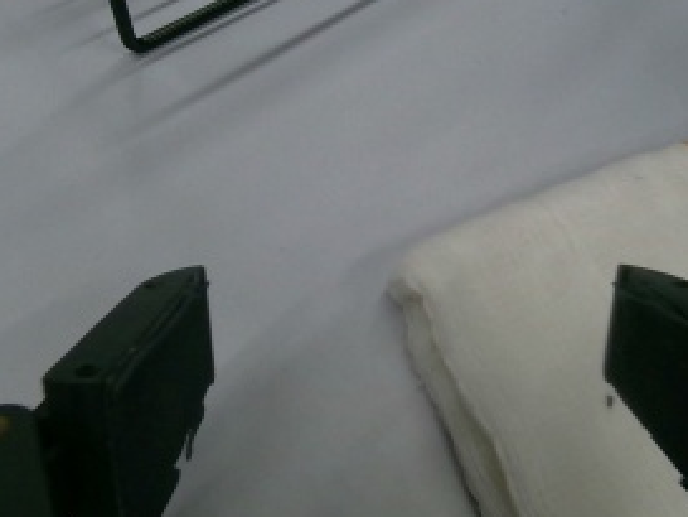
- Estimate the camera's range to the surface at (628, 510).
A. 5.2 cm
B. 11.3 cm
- B
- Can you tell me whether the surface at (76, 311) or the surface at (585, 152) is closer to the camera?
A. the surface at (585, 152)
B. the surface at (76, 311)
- B
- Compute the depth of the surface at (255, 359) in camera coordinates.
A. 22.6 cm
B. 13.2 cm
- B
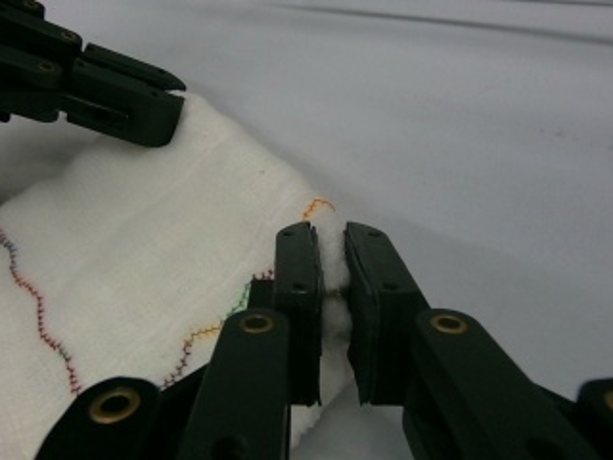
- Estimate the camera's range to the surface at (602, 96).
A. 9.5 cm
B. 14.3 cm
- B
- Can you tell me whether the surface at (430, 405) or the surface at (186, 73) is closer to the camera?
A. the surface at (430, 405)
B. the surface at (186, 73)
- A
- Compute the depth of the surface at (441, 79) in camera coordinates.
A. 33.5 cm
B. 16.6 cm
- B
